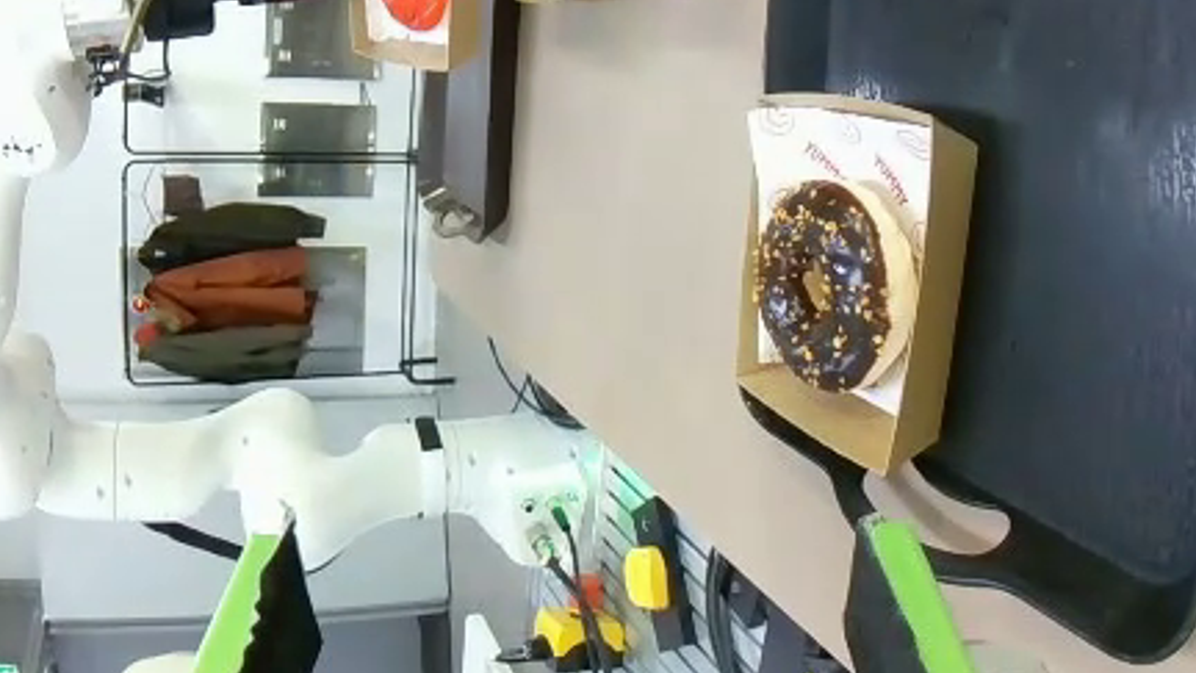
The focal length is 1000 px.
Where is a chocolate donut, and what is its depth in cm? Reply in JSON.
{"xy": [834, 258], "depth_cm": 40.6}
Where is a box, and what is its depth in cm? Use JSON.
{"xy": [876, 438], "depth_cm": 39.8}
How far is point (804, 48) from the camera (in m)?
0.470
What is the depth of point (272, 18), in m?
3.786
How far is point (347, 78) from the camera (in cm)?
396.1
